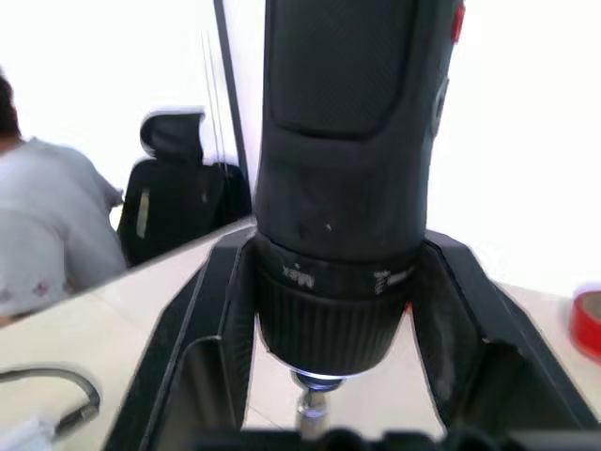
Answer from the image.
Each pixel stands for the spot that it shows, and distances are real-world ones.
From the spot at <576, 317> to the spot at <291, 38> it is 50.7 centimetres.
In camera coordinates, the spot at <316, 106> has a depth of 6.4 centimetres.
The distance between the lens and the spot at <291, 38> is 6.4 centimetres.
